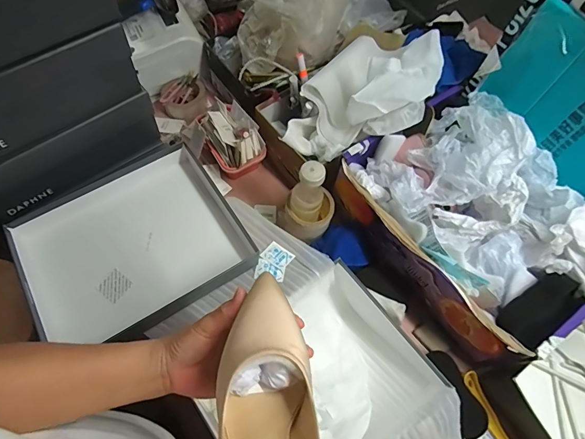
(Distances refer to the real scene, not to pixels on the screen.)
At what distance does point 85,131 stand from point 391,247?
530 mm

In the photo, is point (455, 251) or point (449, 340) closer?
point (455, 251)

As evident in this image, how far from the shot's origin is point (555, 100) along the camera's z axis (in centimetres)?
61.0

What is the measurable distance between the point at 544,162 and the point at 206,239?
549 mm

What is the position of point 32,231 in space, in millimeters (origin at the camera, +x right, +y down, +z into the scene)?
(-404, 19, 538)

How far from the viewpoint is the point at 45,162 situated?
1.748 feet

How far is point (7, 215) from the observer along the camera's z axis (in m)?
0.55

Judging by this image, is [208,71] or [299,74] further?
[208,71]

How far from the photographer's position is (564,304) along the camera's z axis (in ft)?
1.80

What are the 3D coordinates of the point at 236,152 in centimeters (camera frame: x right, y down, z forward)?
(-11.0, -13.1, 71.3)

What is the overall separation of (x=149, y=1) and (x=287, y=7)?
0.32 meters

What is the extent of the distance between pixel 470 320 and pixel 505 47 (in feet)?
1.46

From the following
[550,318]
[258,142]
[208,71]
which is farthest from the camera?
[208,71]

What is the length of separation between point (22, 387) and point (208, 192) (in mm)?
378

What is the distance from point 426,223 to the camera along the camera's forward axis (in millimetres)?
583

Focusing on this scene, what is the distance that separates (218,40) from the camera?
810mm

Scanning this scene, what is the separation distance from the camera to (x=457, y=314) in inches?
23.56

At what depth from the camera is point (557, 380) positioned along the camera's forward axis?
64.6 cm

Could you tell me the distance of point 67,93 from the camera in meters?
0.50

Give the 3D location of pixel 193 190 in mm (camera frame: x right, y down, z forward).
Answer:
(-170, -50, 614)

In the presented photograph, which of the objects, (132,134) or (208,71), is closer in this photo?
(132,134)

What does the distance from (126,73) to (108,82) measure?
3.2cm

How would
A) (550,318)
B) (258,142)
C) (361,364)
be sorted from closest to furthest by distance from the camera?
(550,318)
(361,364)
(258,142)
